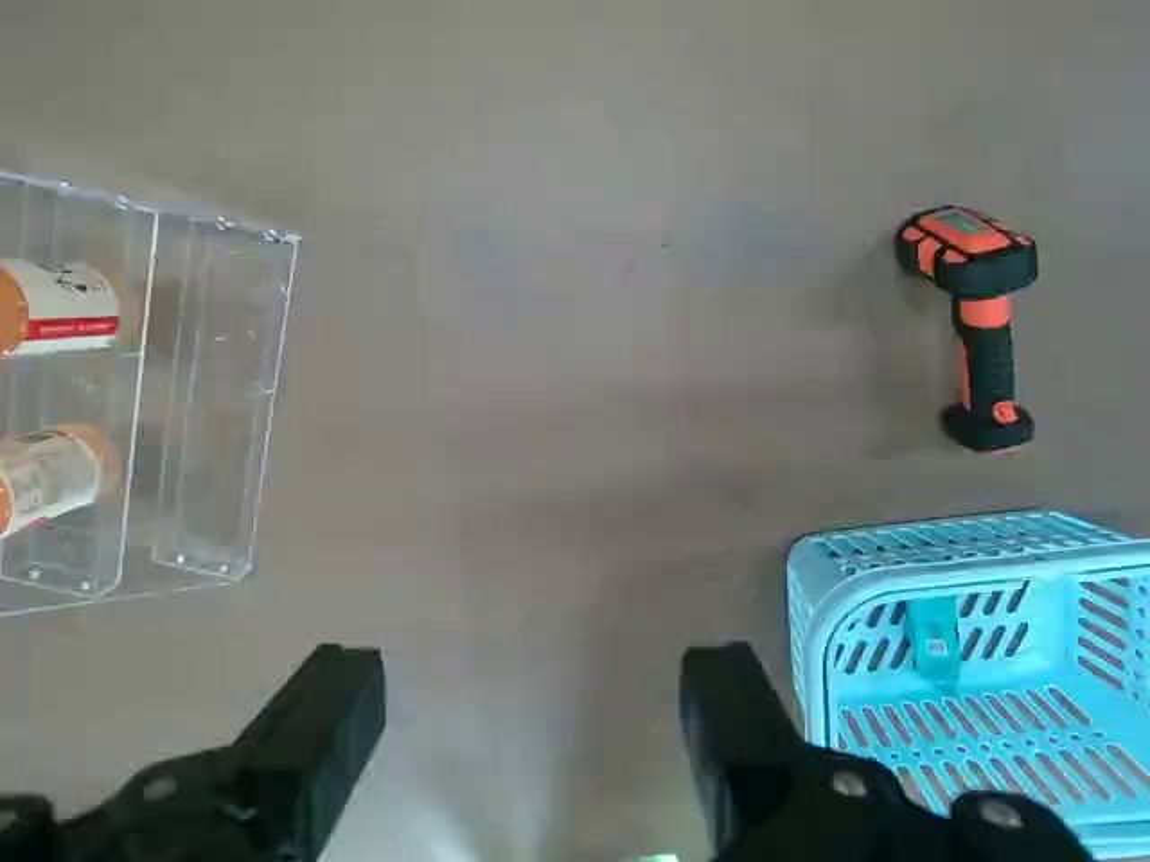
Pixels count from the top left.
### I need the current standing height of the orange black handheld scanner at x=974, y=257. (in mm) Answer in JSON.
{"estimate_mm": 91}

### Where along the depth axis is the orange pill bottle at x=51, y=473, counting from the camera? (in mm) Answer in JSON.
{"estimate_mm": 481}

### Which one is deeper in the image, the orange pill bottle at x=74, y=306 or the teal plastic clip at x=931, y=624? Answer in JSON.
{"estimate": "teal plastic clip"}

